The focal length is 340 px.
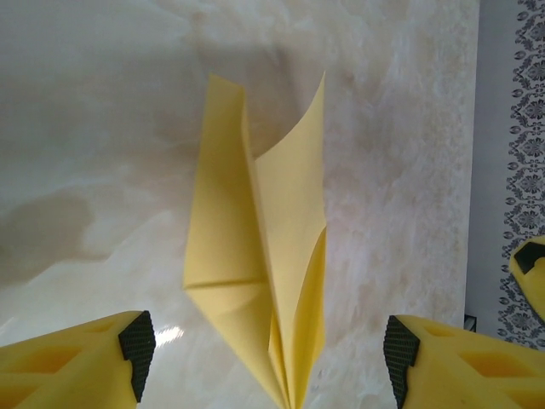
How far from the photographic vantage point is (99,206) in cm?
12.4

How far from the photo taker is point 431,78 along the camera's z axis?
1.213ft

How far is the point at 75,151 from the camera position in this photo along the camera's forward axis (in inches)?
4.61

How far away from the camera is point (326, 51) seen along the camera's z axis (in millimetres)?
222

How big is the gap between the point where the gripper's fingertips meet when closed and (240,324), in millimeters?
93

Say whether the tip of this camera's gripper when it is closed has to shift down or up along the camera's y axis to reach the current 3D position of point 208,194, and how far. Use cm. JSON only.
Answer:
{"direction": "up", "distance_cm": 4.0}

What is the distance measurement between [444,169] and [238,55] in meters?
0.355

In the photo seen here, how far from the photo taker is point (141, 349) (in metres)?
0.087

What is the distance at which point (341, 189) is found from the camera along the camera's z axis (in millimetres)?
246

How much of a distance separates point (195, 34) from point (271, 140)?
66 millimetres

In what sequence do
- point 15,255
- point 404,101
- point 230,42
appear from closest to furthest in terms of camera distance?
point 15,255, point 230,42, point 404,101

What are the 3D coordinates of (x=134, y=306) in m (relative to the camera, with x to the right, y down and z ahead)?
(-0.054, 0.041, 0.137)

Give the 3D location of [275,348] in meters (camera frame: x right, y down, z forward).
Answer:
(0.005, 0.079, 0.189)

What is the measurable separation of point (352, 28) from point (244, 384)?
0.248 meters

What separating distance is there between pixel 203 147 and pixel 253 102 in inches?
1.63

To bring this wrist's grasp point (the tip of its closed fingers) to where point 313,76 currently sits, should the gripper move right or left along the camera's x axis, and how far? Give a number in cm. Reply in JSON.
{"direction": "right", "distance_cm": 2.9}

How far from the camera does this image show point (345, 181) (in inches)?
9.87

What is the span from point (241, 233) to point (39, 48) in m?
0.113

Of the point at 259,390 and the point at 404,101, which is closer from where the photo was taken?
the point at 259,390

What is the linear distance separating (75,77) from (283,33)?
12.0 centimetres

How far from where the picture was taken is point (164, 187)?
0.471ft

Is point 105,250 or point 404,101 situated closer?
point 105,250

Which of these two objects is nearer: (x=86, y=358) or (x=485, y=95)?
(x=86, y=358)

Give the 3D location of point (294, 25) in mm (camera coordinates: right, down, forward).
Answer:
(16, -108, 197)

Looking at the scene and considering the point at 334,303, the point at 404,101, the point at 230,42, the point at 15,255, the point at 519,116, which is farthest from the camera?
the point at 519,116

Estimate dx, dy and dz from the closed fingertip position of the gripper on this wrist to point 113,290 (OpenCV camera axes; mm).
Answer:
(-61, -2, 37)

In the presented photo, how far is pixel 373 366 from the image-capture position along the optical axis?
309 mm
